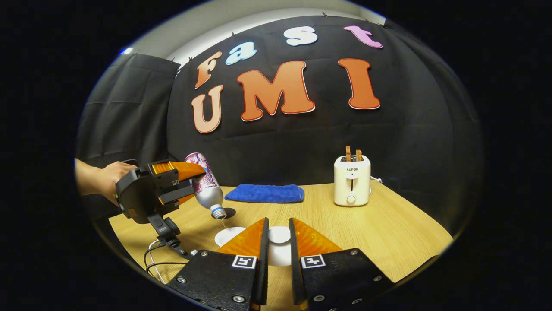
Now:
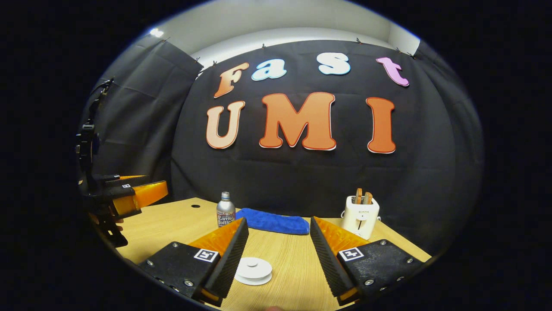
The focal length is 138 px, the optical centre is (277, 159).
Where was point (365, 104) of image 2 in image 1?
[338, 65]
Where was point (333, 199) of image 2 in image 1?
[325, 162]
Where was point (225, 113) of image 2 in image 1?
[207, 99]
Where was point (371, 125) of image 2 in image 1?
[348, 84]
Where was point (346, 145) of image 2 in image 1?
[326, 105]
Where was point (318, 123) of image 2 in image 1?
[293, 88]
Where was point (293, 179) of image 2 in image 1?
[281, 147]
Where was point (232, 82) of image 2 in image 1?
[208, 71]
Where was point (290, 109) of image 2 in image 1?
[264, 81]
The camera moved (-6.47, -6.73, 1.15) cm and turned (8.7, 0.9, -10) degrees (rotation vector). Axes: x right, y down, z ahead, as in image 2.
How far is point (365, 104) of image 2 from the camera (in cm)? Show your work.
In image 1: (338, 65)
Lens distortion: too large to triangulate
Depth ≈ 48.5 cm
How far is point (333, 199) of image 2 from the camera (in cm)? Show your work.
In image 1: (325, 162)
Lens distortion: too large to triangulate
Depth ≈ 55.6 cm
